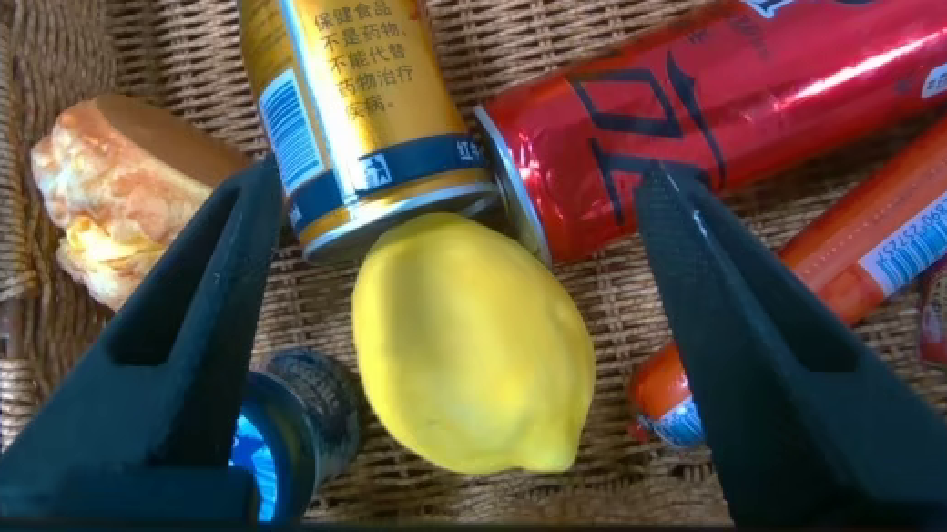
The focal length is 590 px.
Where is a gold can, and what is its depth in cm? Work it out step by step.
Location: (354, 77)
Opposite edges: (263, 117), (436, 64)
Apparent span = √((436 - 263)² + (117 - 64)²) = 181 px
True span ≈ 5.7 cm
Depth = focal length · true span / apparent span = 590 · 5.7 / 181 = 18.6 cm
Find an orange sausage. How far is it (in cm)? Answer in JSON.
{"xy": [909, 223], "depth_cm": 17.1}
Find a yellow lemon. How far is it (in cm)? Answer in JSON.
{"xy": [472, 341], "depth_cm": 14.4}
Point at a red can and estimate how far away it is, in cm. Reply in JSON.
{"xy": [727, 77], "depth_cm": 17.0}
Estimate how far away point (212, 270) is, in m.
0.091
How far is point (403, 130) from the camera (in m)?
0.172
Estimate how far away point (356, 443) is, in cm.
20.8
